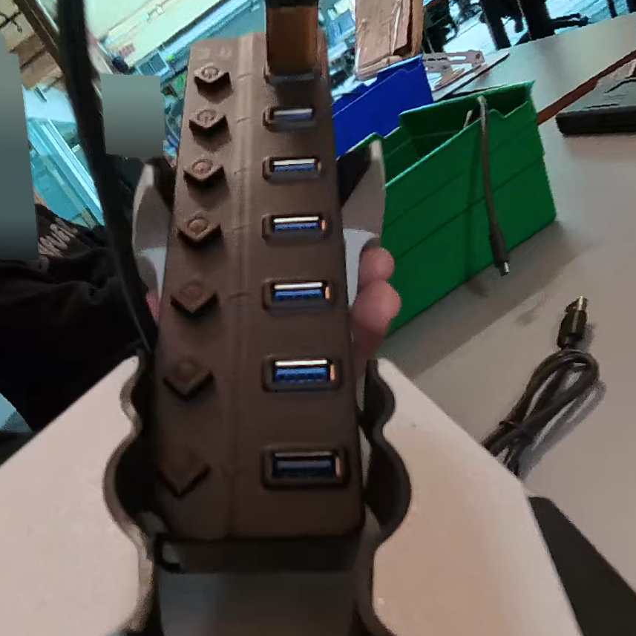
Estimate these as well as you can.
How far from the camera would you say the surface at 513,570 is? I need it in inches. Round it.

approx. 3 in

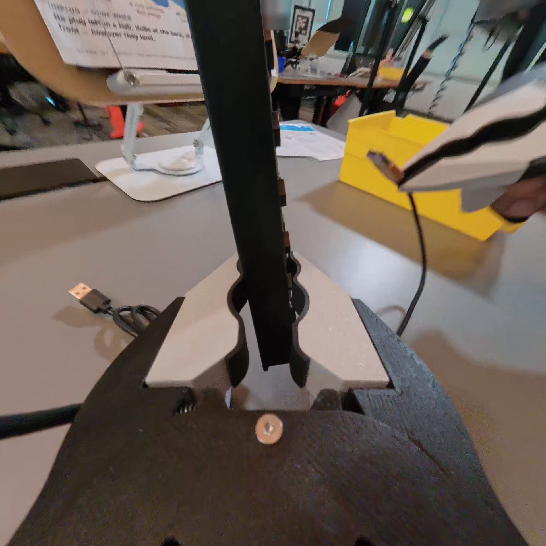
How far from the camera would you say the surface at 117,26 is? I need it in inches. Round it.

approx. 9 in

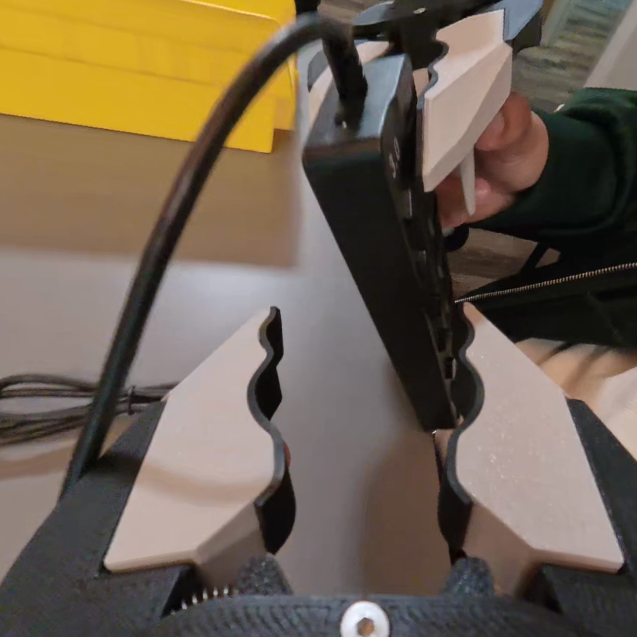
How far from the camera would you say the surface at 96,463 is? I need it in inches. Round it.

approx. 3 in

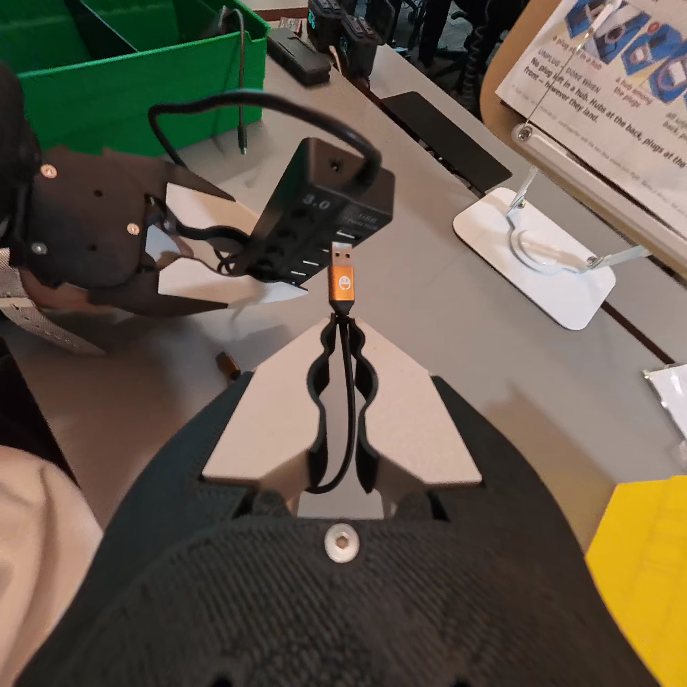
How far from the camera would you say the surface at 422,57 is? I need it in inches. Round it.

approx. 74 in

